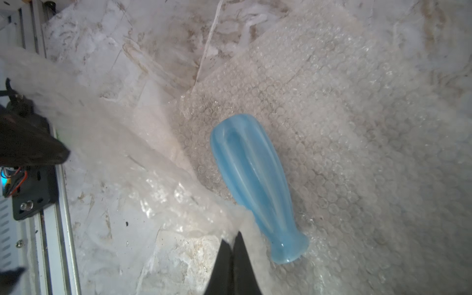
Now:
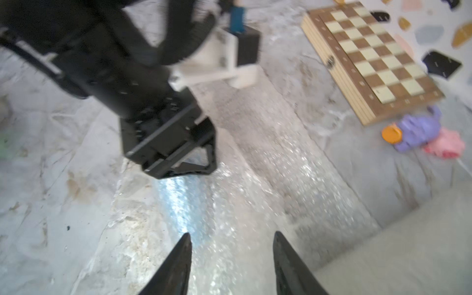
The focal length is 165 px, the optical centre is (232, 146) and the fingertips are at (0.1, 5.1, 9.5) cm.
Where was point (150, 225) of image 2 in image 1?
[204, 233]
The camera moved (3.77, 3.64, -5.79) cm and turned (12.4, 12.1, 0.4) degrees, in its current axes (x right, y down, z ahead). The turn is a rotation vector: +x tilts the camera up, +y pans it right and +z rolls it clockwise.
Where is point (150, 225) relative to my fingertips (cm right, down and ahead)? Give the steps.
Same point in image 1: (204, 233)
Lens distortion: small
Without the rotation = (204, 233) rotated by (-12.4, -12.1, -0.4) degrees = (159, 294)
Disparity in y = 294 - 225 = 69 px
Pixels from centre = 294 - 146 = 148 px
Depth = (focal length * move down - pixels from centre * move ahead) / disparity = (165 * 3.64 - 148 * (-5.79)) / 69 = (600.6 - (-856.92)) / 69 = 1457.52 / 69 = 21.1 cm
Right of the camera: about -10.6 cm
Down from the camera: about 9.4 cm
From the fingertips = (right, down, depth) - fingertips = (-10.6, 9.4, 21.1) - (0.1, 5.1, 9.5) = (-10.7, 4.3, 11.6) cm
Would the fingertips close on that exact spot? no
